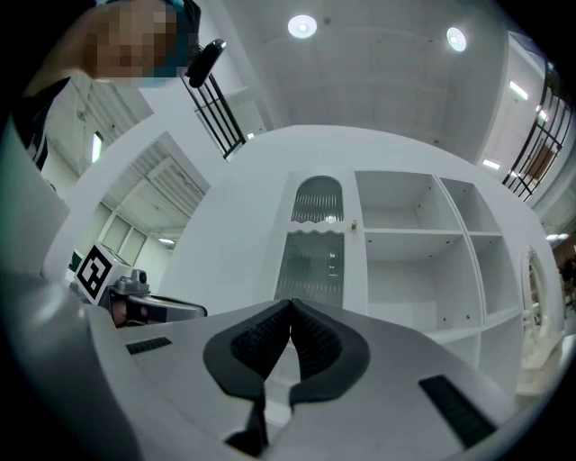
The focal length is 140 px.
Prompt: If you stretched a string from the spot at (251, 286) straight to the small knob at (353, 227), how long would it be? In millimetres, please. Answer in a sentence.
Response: The Euclidean distance from the spot at (251, 286) to the small knob at (353, 227) measures 582 millimetres.

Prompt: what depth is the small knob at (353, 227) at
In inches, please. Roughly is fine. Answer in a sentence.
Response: The camera is separated from the small knob at (353, 227) by 15 inches.

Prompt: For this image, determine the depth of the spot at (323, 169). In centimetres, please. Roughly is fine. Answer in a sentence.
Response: Looking through the camera, the spot at (323, 169) is about 58 centimetres away.

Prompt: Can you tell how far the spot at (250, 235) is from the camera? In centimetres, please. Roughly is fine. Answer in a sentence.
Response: From the lens, the spot at (250, 235) is about 88 centimetres away.

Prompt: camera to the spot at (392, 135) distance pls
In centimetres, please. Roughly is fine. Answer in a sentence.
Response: The estimated depth of the spot at (392, 135) from the camera is 119 centimetres.

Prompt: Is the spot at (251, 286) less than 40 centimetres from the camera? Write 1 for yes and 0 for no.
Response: 0

